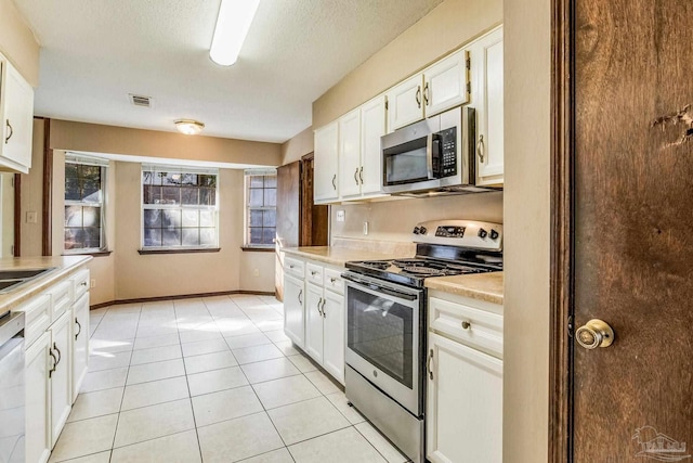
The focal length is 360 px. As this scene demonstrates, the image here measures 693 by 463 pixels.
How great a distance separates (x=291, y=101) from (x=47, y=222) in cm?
301

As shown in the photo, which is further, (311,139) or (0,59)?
(311,139)

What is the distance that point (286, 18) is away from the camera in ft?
7.05

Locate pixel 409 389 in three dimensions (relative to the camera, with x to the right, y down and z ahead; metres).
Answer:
(0.30, 0.76, 1.72)

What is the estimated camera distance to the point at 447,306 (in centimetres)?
153

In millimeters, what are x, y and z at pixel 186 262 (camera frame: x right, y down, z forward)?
(-2404, 473, 5414)

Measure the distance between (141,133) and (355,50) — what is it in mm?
3283

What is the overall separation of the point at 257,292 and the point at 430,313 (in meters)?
4.48

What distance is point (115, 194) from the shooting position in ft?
16.3

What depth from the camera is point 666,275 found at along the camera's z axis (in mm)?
737

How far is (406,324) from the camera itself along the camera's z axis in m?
1.74

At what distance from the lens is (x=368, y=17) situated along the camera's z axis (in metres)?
2.15

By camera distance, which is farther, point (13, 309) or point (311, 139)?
point (311, 139)

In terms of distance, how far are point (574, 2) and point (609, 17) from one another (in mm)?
103

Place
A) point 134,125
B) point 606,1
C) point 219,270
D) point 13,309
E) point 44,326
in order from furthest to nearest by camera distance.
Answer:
point 219,270, point 134,125, point 44,326, point 13,309, point 606,1

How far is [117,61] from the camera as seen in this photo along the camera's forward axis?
269 centimetres

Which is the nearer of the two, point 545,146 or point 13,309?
point 545,146

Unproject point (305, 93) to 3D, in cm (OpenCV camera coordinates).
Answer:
(-38, -128, 336)

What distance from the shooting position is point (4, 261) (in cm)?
244

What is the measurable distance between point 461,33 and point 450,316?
1.45 metres

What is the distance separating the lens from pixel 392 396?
72.8 inches

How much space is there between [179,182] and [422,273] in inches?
186

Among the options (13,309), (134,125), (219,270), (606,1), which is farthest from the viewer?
(219,270)
